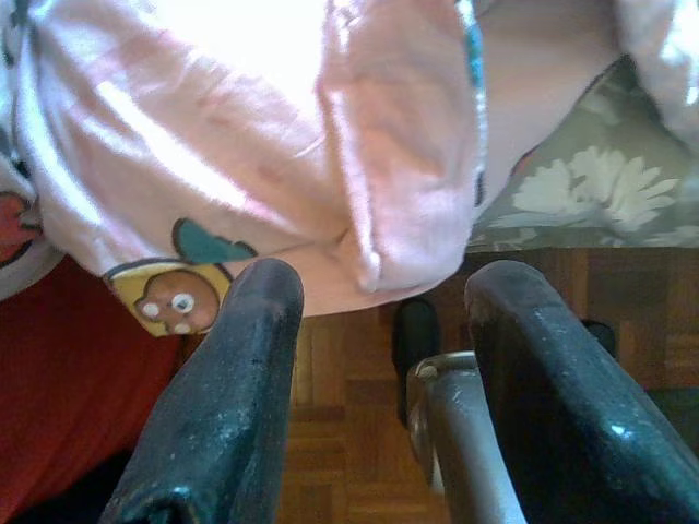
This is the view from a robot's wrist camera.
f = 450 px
Out of the spot at pixel (328, 373) and the spot at pixel (407, 286), the one further from the camera is the spot at pixel (328, 373).
In the comparison between the spot at pixel (498, 170) and the spot at pixel (375, 475), the closer to the camera is the spot at pixel (498, 170).
Looking through the camera, the spot at pixel (351, 152) is about 19.0 cm away.
The photo places the spot at pixel (328, 483) at a depth of 73.7 cm.
